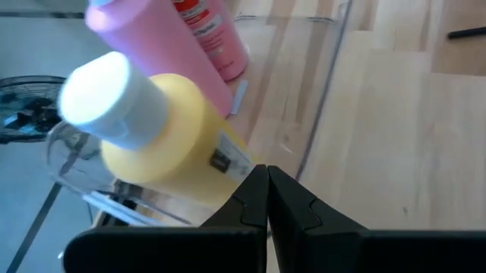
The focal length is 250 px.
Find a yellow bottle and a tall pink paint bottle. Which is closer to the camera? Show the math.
Yellow bottle: pixel (175, 152), depth ~ 9.1 cm
Tall pink paint bottle: pixel (140, 26), depth ~ 14.0 cm
Depths: 9.1 < 14.0
Closer to the camera: yellow bottle
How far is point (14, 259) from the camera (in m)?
1.313
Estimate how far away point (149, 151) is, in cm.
9.0
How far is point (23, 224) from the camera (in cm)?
138.7
